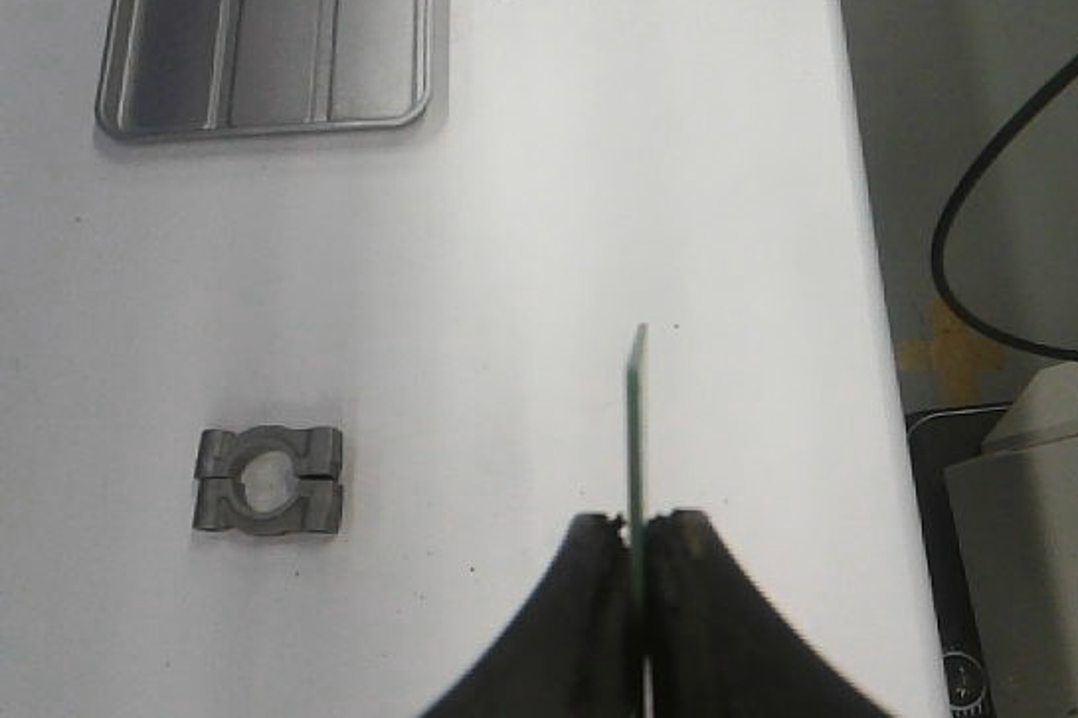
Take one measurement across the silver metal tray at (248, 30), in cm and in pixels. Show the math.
True span ≈ 14.1 cm
Edges: (109, 33), (430, 33)
Apparent span = 430 - 109 = 321 px
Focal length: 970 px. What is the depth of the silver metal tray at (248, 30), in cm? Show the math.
Distance from the camera = focal length × true span / apparent span = 970 × 14.1 / 321 = 42.6 cm
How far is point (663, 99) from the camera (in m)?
0.417
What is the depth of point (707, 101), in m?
0.416
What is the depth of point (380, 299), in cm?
39.3
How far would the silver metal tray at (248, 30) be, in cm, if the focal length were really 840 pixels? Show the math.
Distance from the camera = focal length × true span / apparent span = 840 × 14.1 / 321 = 36.9 cm
